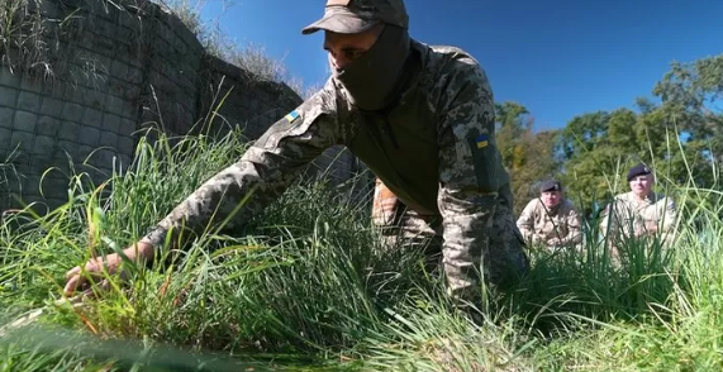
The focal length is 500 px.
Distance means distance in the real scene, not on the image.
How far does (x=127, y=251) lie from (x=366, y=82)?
1092 millimetres

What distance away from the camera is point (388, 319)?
1.65 metres

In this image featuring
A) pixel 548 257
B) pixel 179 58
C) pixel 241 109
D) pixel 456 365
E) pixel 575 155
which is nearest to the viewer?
pixel 456 365

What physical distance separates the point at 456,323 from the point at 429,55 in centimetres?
123

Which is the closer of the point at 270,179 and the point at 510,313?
the point at 510,313

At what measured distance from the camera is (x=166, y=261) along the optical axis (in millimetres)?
1556

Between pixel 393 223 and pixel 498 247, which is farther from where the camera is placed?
pixel 393 223

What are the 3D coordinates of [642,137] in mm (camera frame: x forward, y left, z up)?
(18841, -10102, 1721)

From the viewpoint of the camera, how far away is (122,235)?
158 cm

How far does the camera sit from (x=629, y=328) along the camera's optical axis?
5.26 ft

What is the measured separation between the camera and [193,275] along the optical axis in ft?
4.26

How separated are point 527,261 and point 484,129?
823mm

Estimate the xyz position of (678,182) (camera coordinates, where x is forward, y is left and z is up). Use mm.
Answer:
(2200, -1331, 9)

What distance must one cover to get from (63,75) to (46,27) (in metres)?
0.31

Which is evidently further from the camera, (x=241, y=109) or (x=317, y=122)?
(x=241, y=109)

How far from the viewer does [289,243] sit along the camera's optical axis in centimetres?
183

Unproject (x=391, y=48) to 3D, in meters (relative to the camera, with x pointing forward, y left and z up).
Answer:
(2.01, -0.12, 0.53)

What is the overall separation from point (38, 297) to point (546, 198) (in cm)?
475

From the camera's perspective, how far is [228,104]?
510 cm

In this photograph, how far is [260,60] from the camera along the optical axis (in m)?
5.91

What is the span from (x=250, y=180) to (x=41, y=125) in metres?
2.17

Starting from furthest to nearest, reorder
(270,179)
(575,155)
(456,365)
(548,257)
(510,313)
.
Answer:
(575,155)
(548,257)
(270,179)
(510,313)
(456,365)

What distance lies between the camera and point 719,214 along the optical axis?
2.04 metres
